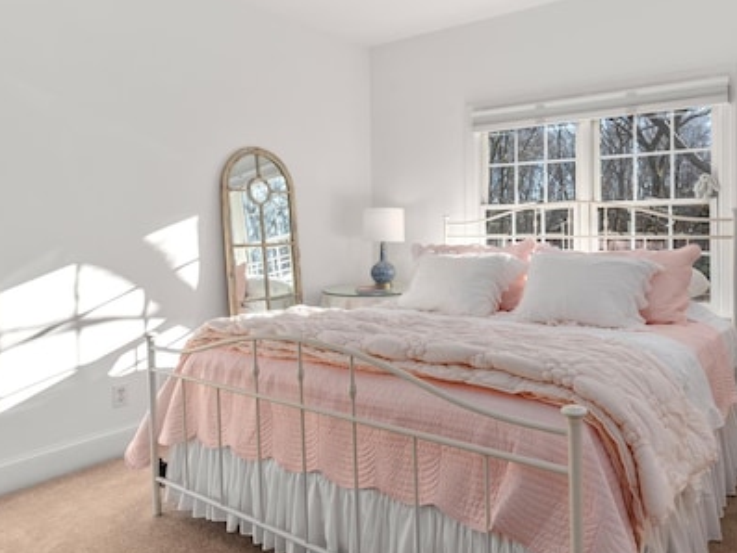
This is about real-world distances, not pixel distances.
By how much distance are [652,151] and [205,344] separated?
2663mm

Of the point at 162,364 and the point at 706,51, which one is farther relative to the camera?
the point at 162,364

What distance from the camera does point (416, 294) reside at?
344cm

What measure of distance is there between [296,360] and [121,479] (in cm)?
145

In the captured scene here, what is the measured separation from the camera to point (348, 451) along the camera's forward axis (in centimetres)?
209

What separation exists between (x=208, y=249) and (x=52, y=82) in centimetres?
120

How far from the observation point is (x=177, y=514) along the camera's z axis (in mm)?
2835

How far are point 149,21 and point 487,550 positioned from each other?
325cm

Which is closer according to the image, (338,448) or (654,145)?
(338,448)

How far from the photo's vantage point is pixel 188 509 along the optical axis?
278 centimetres

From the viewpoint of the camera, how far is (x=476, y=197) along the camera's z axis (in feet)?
14.4

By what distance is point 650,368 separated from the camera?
200cm

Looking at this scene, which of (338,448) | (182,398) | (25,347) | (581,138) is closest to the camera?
(338,448)

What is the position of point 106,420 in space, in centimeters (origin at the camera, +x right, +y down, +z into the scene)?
(-133, 73, 361)

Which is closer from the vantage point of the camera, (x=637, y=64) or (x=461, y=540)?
(x=461, y=540)

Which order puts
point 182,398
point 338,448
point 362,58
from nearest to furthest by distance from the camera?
point 338,448, point 182,398, point 362,58

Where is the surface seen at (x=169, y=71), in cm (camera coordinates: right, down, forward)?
(-111, -116, 377)

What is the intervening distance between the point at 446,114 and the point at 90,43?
7.33 feet

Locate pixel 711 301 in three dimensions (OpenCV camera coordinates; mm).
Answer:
(1897, 143, 3409)

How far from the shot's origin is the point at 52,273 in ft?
11.0

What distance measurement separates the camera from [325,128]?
4675 mm

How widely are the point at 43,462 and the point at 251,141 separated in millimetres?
2076

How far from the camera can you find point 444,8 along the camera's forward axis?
407 centimetres
